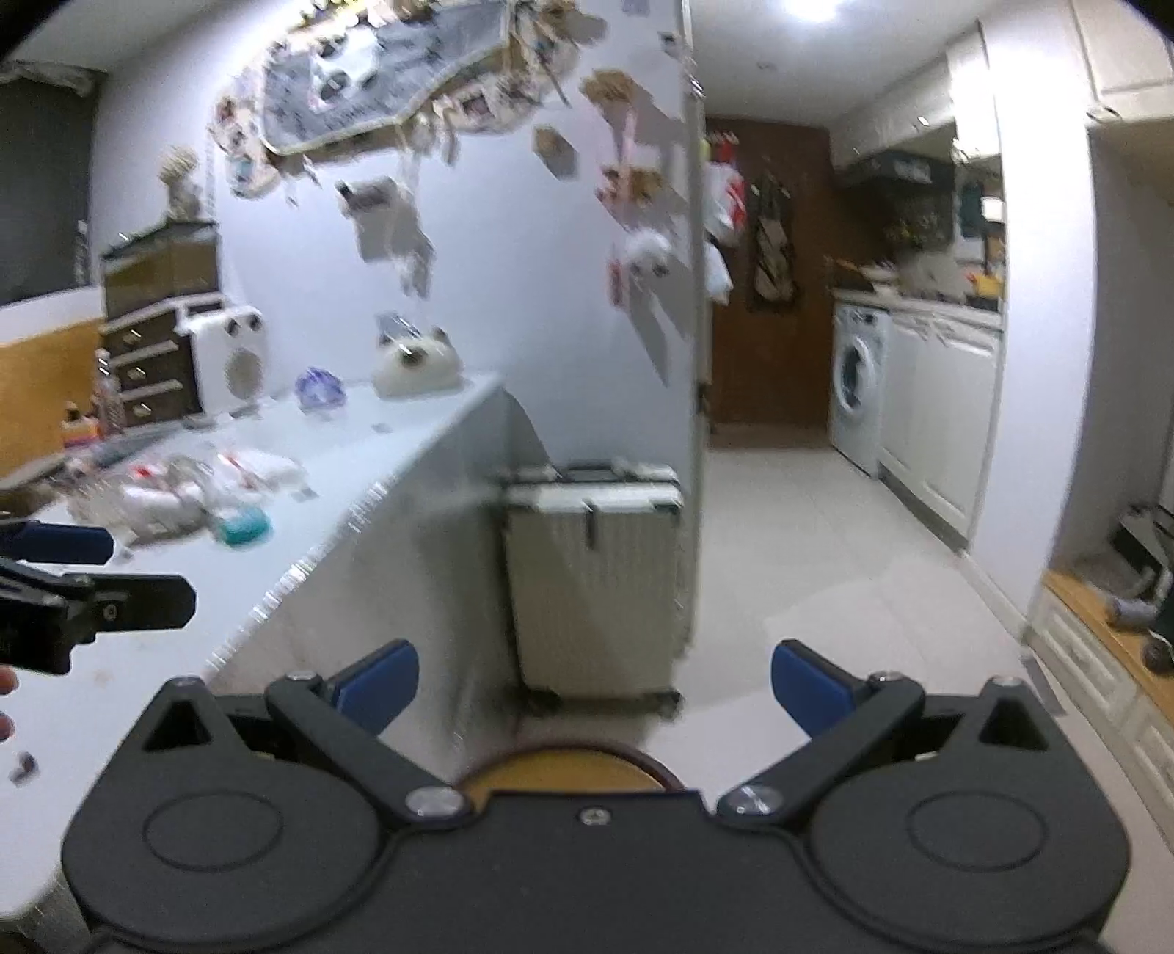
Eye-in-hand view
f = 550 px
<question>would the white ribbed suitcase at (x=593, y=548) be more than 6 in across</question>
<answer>Yes</answer>
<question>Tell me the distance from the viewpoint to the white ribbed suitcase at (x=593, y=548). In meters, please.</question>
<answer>1.038 m</answer>
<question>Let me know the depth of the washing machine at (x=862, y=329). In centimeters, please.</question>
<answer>238.9 cm</answer>
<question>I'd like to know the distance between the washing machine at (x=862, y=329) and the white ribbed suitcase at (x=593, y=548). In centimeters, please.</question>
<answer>211.9 cm</answer>
